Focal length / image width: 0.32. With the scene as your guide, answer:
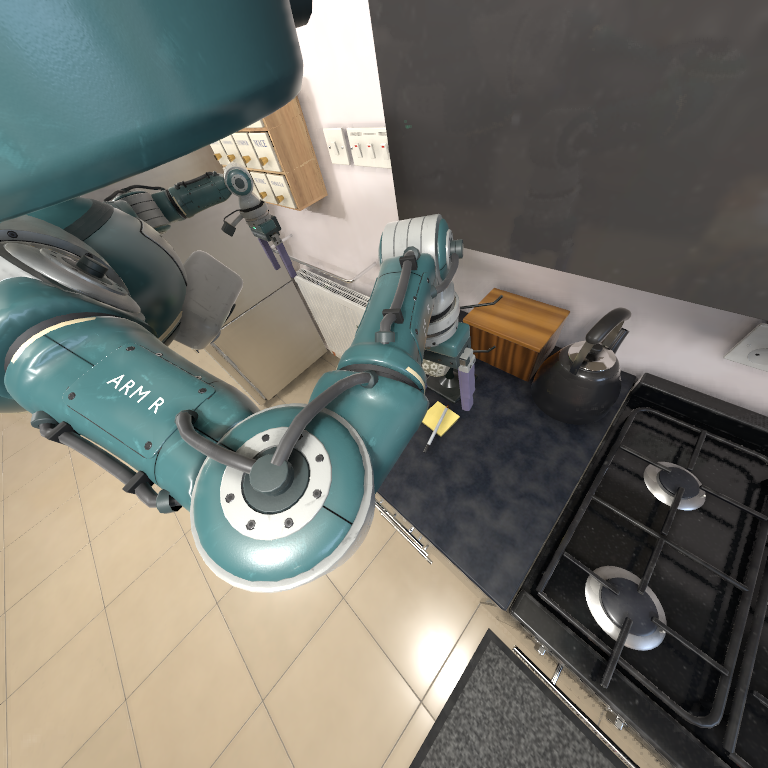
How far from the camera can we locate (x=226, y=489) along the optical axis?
11.7 centimetres

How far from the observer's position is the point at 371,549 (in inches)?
54.42

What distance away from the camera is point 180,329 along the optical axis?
15.12 inches

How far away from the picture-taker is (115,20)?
8.0 cm

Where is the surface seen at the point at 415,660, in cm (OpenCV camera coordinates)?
(12.6, 110.2, 112.0)

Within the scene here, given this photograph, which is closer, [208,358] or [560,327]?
[560,327]

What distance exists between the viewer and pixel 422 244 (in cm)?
22.9

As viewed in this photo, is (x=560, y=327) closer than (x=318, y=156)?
Yes

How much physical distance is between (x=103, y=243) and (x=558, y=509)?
786 millimetres

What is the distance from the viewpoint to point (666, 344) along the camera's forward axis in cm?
60.0

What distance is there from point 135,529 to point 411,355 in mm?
2305

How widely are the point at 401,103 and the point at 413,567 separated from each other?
153.6 centimetres

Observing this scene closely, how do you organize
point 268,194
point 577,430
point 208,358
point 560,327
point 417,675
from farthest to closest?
point 208,358 > point 417,675 > point 268,194 > point 560,327 > point 577,430

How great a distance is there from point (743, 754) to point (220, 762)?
1589 mm

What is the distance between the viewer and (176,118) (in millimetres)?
98

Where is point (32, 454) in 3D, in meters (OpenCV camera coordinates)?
(-2.791, 0.560, 2.230)

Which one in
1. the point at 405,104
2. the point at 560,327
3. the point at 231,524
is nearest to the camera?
the point at 231,524

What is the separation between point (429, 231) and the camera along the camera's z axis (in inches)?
8.92

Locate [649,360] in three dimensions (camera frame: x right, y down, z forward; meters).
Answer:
(0.611, -0.054, 0.646)

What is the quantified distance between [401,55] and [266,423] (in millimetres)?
397

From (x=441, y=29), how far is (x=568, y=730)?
173.6 cm

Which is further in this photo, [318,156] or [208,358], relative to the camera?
[208,358]

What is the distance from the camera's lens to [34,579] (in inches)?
63.60
